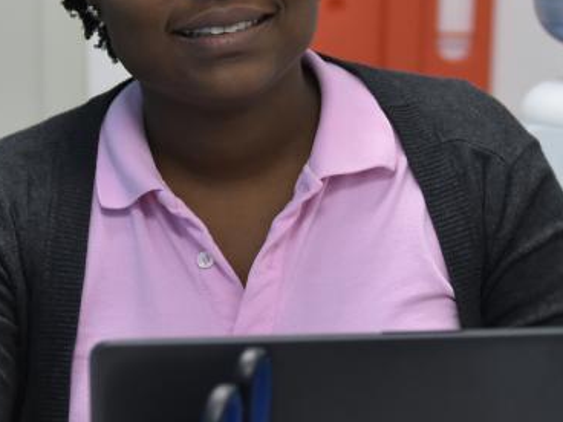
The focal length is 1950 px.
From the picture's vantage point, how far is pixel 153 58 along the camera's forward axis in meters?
1.75

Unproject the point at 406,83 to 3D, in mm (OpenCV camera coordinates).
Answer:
(121, -124, 1881)

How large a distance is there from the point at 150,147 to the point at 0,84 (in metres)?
1.92

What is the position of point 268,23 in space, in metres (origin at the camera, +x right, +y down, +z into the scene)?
(-0.01, -0.17, 1.75)

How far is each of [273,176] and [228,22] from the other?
0.51 ft

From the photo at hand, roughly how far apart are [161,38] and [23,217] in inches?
7.8

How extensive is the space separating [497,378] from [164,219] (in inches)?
24.3

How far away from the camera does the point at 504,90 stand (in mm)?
3534

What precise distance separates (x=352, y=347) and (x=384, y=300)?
1.88ft

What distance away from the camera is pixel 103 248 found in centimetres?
172

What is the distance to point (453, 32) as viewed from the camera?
347 cm

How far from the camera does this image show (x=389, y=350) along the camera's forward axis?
1159 mm

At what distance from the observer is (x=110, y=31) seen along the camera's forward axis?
1.81 meters

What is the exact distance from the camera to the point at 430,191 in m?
1.77

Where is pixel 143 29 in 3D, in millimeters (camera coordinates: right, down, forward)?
(-124, -162, 1748)

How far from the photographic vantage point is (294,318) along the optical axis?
1727 millimetres

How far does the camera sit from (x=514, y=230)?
5.78 ft
